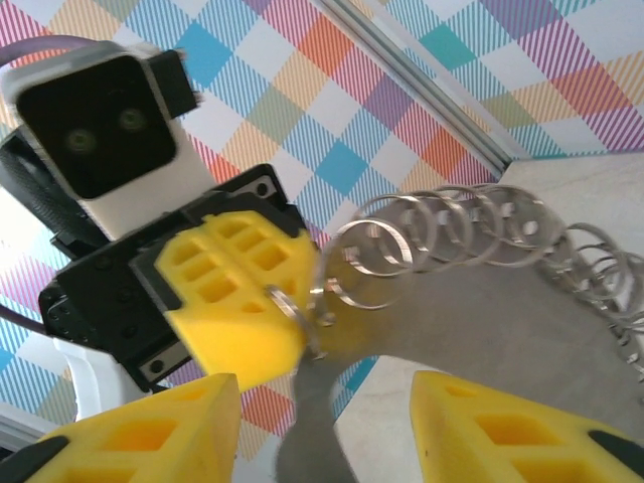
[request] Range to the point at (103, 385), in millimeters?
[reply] 315mm
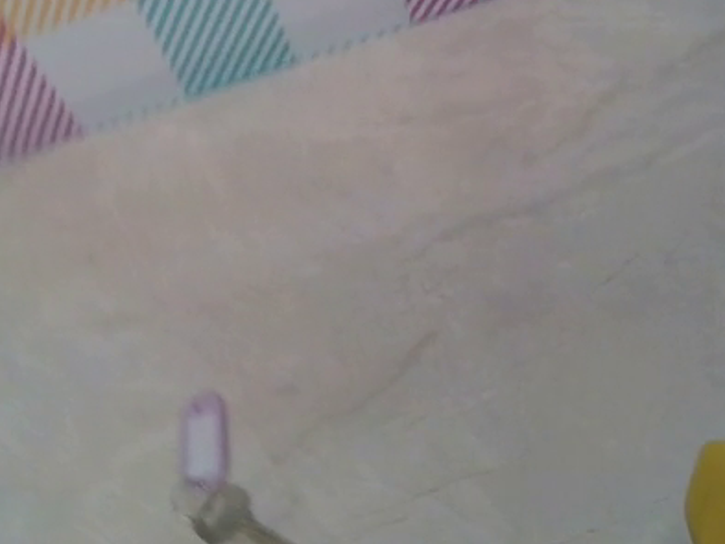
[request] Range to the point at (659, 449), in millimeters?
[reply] 293mm
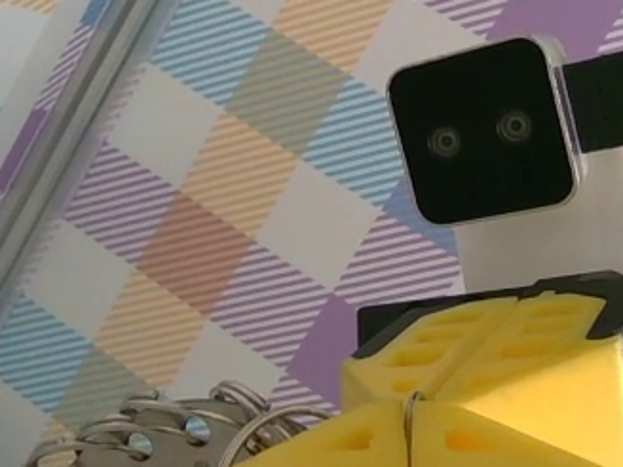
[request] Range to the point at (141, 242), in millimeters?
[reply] 740mm
